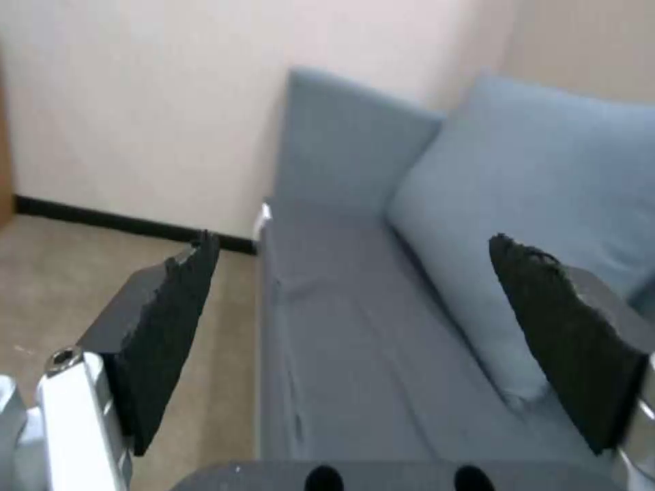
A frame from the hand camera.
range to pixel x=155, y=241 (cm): 123.7
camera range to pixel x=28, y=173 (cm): 110.0
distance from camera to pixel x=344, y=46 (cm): 115.2
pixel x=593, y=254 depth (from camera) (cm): 58.2
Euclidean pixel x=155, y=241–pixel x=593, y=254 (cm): 129.5
